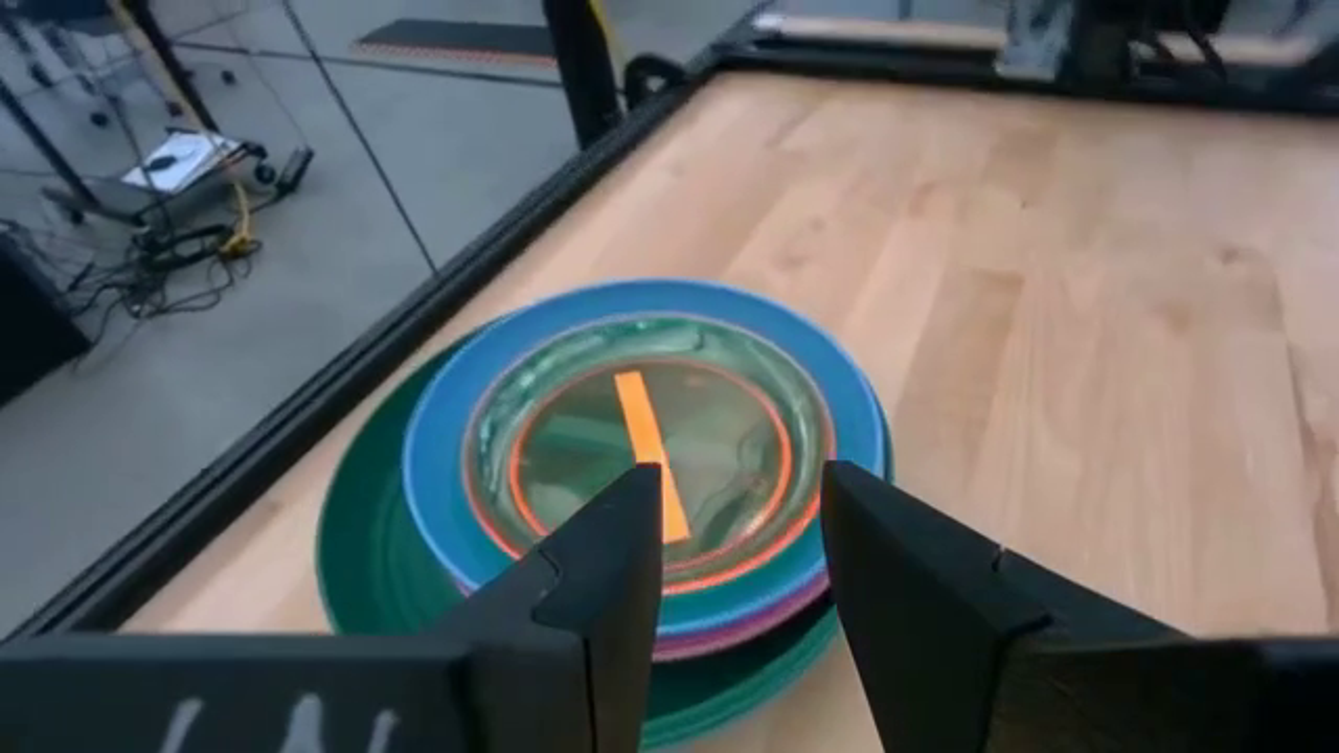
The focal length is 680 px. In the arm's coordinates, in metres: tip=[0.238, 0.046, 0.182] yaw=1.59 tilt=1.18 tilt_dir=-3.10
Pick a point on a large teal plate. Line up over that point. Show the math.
Large teal plate: at (360, 569)
Spot straight below the gripper: below the picture
Offset right in the picture ≈ -0.154 m
Offset up in the picture ≈ 0.089 m
Picture right, in the arm's axes = (cos(yaw), sin(yaw)) = (cos(1.59), sin(1.59)) = (-0.019, 1.000)
Picture up, in the arm's axes = (-sin(yaw), cos(yaw)) = (-1.000, -0.019)
Move = offset right · picture right + offset up · picture up = -0.154 · (-0.019, 1.000) + 0.089 · (-1.000, -0.019) = (-0.086, -0.156) m
New position = tip + move = (0.238, 0.046) + (-0.086, -0.156) = (0.152, -0.110) m
Distance to move = √((-0.086)² + (-0.156)²) = 0.178 m
Already lined up (within 0.02 m)? 0.178 ≥ 0.02, so no
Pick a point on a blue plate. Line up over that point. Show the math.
Blue plate: at (444, 427)
Spot straight below the gripper: below the picture
Offset right in the picture ≈ -0.117 m
Offset up in the picture ≈ 0.131 m
Picture right, in the arm's axes = (cos(yaw), sin(yaw)) = (cos(1.59), sin(1.59)) = (-0.019, 1.000)
Picture up, in the arm's axes = (-sin(yaw), cos(yaw)) = (-1.000, -0.019)
Move = offset right · picture right + offset up · picture up = -0.117 · (-0.019, 1.000) + 0.131 · (-1.000, -0.019) = (-0.129, -0.119) m
New position = tip + move = (0.238, 0.046) + (-0.129, -0.119) = (0.109, -0.073) m
Distance to move = √((-0.129)² + (-0.119)²) = 0.176 m
Already lined up (within 0.02 m)? 0.176 ≥ 0.02, so no
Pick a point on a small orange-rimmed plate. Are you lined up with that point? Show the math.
Small orange-rimmed plate: at (496, 486)
Spot straight below the gripper: below the picture
Offset right in the picture ≈ -0.090 m
Offset up in the picture ≈ 0.105 m
Picture right, in the arm's axes = (cos(yaw), sin(yaw)) = (cos(1.59), sin(1.59)) = (-0.019, 1.000)
Picture up, in the arm's axes = (-sin(yaw), cos(yaw)) = (-1.000, -0.019)
Move = offset right · picture right + offset up · picture up = -0.090 · (-0.019, 1.000) + 0.105 · (-1.000, -0.019) = (-0.103, -0.092) m
New position = tip + move = (0.238, 0.046) + (-0.103, -0.092) = (0.135, -0.046) m
Distance to move = √((-0.103)² + (-0.092)²) = 0.138 m
Lined up (within 0.02 m)? 0.138 ≥ 0.02, so no
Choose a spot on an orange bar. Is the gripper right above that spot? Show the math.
Orange bar: at (643, 425)
Spot straight below the gripper: below the picture
Offset right in the picture ≈ -0.034 m
Offset up in the picture ≈ 0.146 m
Picture right, in the arm's axes = (cos(yaw), sin(yaw)) = (cos(1.59), sin(1.59)) = (-0.019, 1.000)
Picture up, in the arm's axes = (-sin(yaw), cos(yaw)) = (-1.000, -0.019)
Move = offset right · picture right + offset up · picture up = -0.034 · (-0.019, 1.000) + 0.146 · (-1.000, -0.019) = (-0.145, -0.037) m
New position = tip + move = (0.238, 0.046) + (-0.145, -0.037) = (0.093, 0.009) m
Distance to move = √((-0.145)² + (-0.037)²) = 0.150 m
Lined up (within 0.02 m)? 0.150 ≥ 0.02, so no
